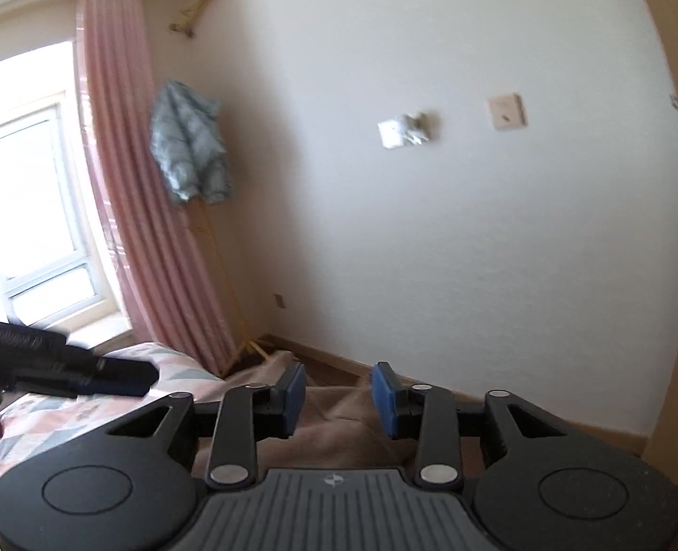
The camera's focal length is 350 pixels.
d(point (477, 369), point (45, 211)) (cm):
293
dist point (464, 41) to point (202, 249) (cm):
165
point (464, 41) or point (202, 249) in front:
point (464, 41)
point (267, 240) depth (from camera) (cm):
189
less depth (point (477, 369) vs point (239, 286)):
point (477, 369)
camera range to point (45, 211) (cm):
193
